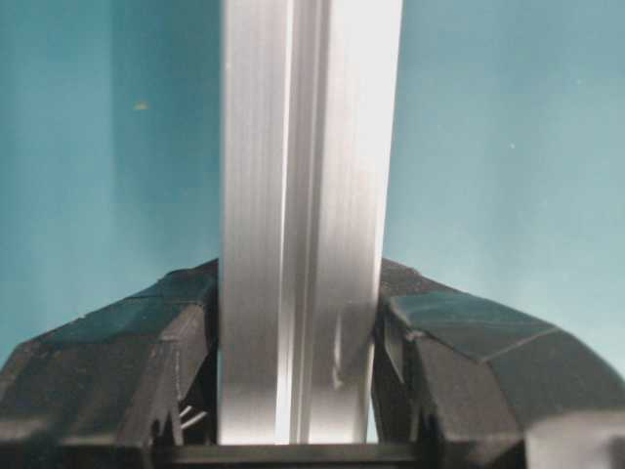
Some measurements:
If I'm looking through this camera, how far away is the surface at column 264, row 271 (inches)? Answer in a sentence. Relative to the camera, the surface at column 264, row 271 sits at a depth of 4.5 inches.
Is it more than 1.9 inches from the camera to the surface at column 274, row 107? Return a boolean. True
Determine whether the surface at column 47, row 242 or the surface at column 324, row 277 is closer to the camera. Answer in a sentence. Depth-wise, of the surface at column 47, row 242 and the surface at column 324, row 277, the nearer is the surface at column 324, row 277.
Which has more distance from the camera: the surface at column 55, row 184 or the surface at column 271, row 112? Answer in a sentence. Of the surface at column 271, row 112 and the surface at column 55, row 184, the more distant from the viewpoint is the surface at column 55, row 184.
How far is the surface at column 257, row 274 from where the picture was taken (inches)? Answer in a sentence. From the viewpoint of this photo, the surface at column 257, row 274 is 4.5 inches away.
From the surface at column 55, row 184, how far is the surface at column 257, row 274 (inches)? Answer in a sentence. In the real scene, the surface at column 55, row 184 and the surface at column 257, row 274 are separated by 4.7 inches, point to point.
